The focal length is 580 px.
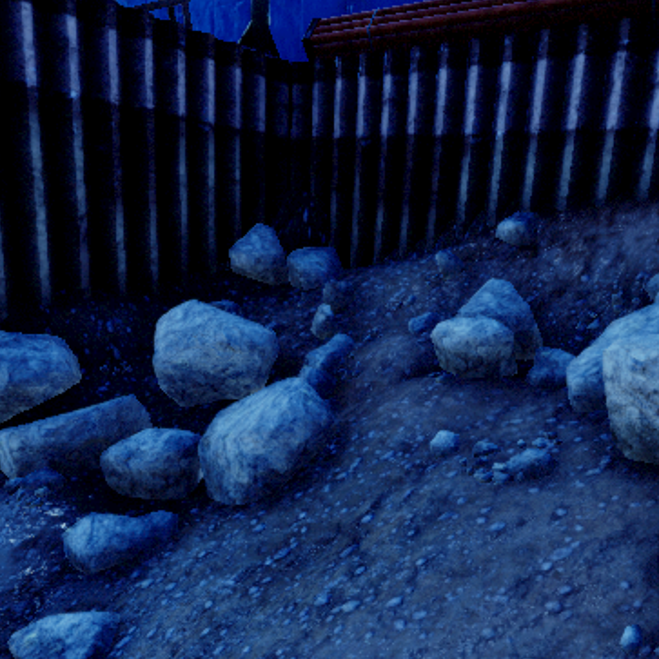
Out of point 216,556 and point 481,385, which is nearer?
point 216,556

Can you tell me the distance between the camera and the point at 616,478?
3031 mm

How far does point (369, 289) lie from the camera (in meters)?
8.37

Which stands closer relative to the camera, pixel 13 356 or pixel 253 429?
pixel 253 429

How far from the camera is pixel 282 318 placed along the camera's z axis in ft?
27.9

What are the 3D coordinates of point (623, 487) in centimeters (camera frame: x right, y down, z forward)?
(159, 86, 292)

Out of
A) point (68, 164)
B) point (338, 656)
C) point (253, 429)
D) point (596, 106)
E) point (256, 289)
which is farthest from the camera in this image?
point (256, 289)

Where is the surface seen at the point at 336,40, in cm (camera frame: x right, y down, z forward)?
(18, -470, 977)

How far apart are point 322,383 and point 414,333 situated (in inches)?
47.6

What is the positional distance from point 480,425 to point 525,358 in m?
1.50

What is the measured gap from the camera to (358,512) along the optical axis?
4.03m

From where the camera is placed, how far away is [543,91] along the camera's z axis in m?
7.34

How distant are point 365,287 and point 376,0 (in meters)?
11.4

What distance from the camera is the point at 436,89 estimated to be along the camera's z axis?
852 cm

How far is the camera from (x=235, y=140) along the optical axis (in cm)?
973

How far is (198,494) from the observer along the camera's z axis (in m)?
5.62

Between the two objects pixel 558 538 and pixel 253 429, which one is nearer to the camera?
pixel 558 538

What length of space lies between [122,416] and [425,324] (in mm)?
3360

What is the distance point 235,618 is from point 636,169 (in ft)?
21.3

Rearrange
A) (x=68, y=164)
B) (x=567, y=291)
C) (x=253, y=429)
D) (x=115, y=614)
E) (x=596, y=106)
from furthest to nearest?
(x=68, y=164), (x=596, y=106), (x=567, y=291), (x=253, y=429), (x=115, y=614)

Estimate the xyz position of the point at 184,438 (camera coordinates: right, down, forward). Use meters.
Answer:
(-1.33, 1.04, 5.68)

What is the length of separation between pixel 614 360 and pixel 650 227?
3.99 meters

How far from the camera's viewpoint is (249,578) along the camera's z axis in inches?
155
